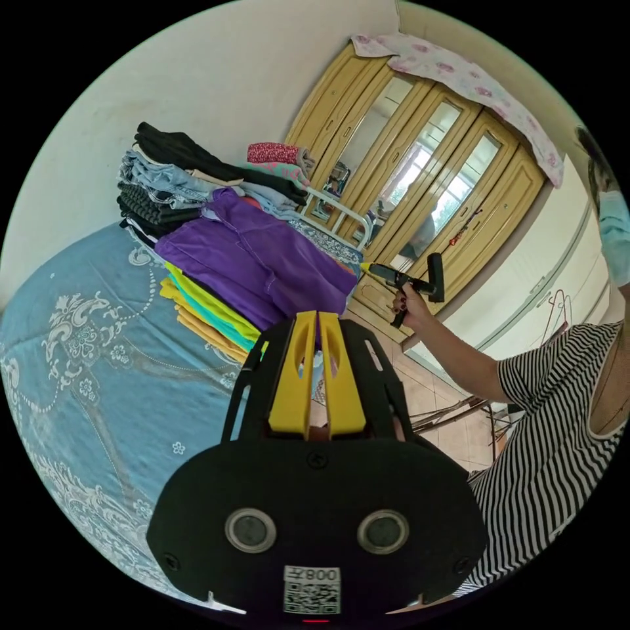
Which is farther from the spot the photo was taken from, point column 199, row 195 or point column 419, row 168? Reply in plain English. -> Comparing how far point column 199, row 195 and point column 419, row 168 are from the camera, the farther is point column 419, row 168.
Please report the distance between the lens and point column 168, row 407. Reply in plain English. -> The estimated depth of point column 168, row 407 from the camera is 28.6 centimetres.
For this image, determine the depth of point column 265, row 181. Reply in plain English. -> In this image, the depth of point column 265, row 181 is roughly 80.0 centimetres.
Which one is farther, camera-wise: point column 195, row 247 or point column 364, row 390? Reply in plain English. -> For point column 195, row 247 versus point column 364, row 390, the deeper object is point column 195, row 247.
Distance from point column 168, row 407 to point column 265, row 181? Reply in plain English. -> The segment joining point column 265, row 181 and point column 168, row 407 has a length of 105.5 centimetres.
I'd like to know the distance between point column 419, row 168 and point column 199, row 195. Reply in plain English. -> As the crow flies, point column 419, row 168 to point column 199, row 195 is 123.4 centimetres.
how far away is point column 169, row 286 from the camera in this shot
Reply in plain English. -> Point column 169, row 286 sits 39.0 centimetres from the camera.
